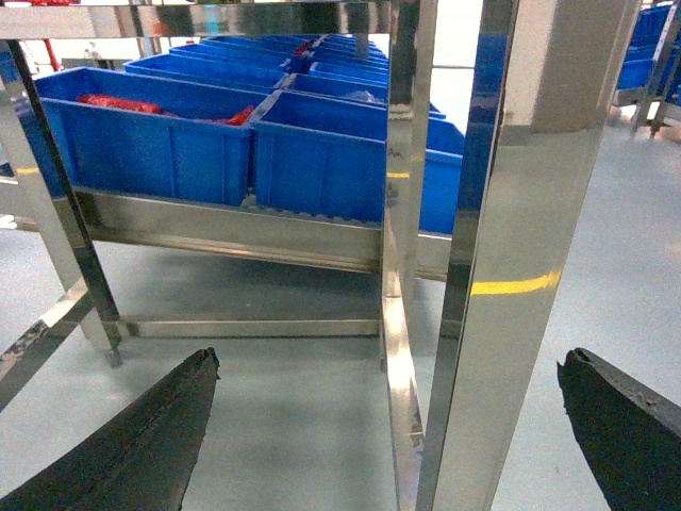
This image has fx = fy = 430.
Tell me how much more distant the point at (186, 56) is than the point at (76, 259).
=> 66.4cm
